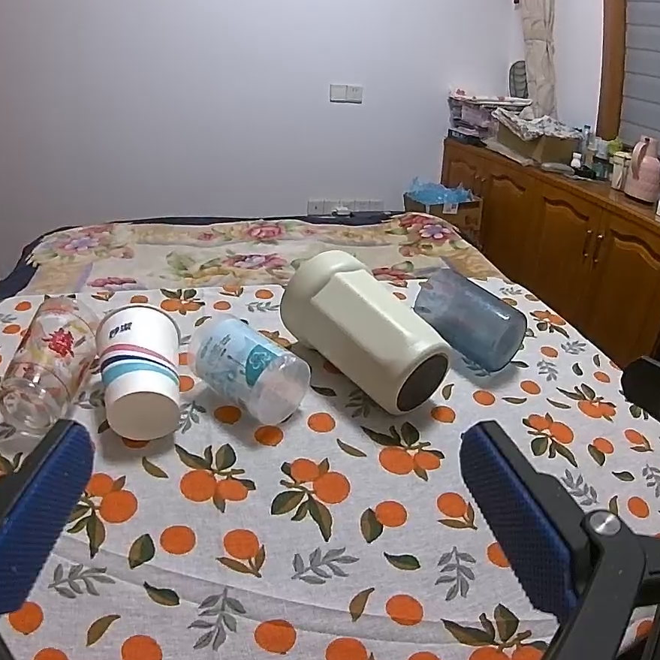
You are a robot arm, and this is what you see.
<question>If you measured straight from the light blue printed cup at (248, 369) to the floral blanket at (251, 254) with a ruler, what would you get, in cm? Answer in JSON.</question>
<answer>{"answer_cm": 100.4}</answer>
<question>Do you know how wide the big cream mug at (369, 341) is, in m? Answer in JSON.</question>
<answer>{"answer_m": 0.072}</answer>
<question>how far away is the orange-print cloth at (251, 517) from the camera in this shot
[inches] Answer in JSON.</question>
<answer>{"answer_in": 10.0}</answer>
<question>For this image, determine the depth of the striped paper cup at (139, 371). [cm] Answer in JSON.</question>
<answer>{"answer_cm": 29.2}</answer>
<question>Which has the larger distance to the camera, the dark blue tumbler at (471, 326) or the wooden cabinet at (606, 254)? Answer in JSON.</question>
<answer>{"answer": "wooden cabinet"}</answer>
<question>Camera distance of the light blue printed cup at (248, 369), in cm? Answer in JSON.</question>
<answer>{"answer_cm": 31.3}</answer>
